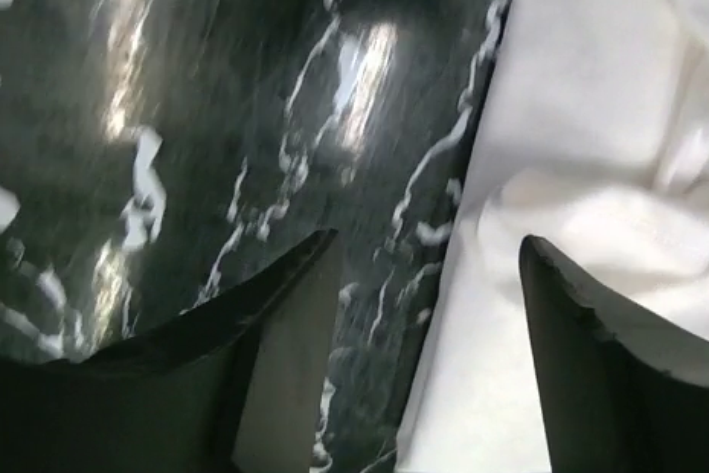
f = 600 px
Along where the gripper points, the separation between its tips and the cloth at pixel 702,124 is 6.0 centimetres.
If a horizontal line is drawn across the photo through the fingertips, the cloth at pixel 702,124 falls above it.
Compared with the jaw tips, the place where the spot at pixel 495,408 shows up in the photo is lower.
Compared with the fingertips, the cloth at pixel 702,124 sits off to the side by 9.1 centimetres to the right.
